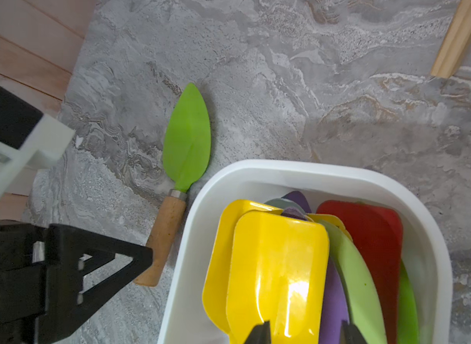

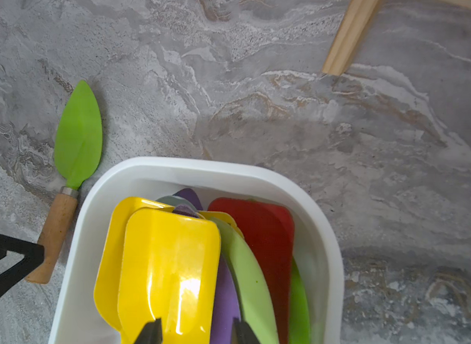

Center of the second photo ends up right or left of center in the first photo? Right.
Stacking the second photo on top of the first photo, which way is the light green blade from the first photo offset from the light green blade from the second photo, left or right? Right.
